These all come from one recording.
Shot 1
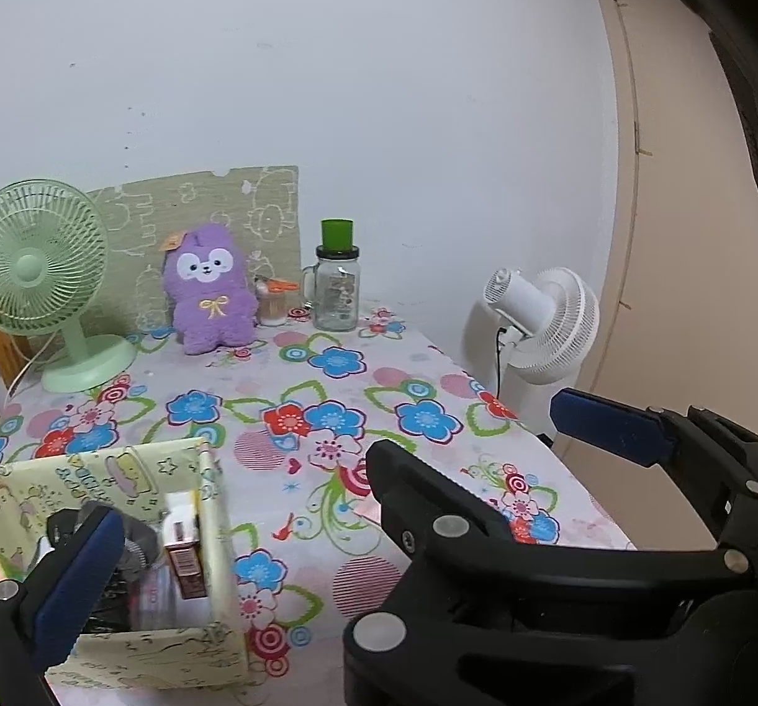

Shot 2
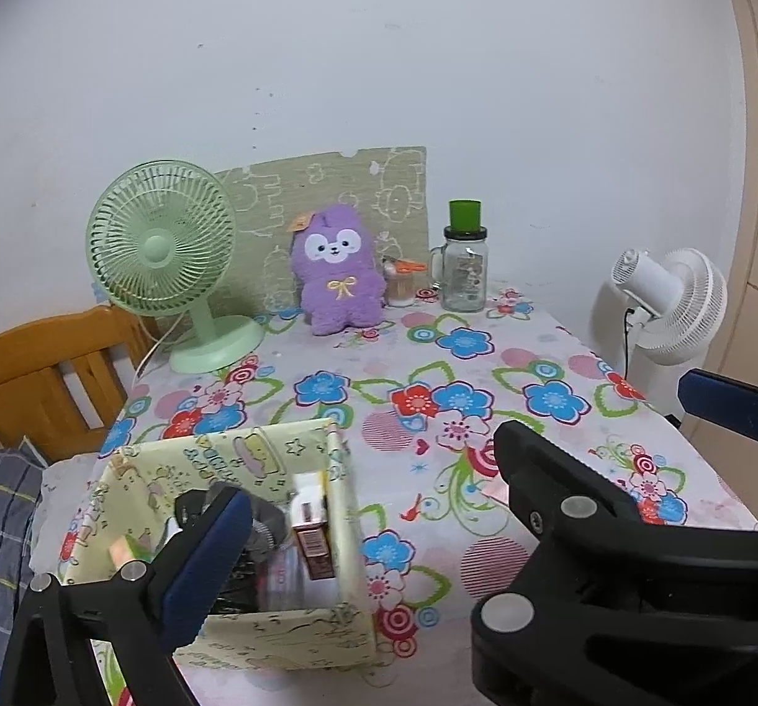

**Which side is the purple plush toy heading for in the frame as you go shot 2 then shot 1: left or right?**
left

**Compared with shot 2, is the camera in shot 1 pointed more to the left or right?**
right

